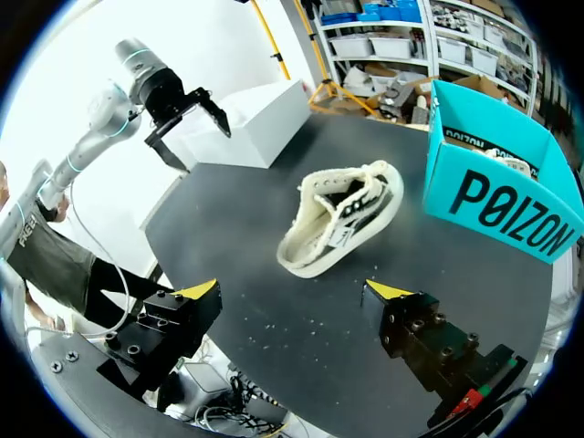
The camera's distance to the cream sneaker comes out to 0.254 m.
Measured across, the cream sneaker comes to 0.138 m.
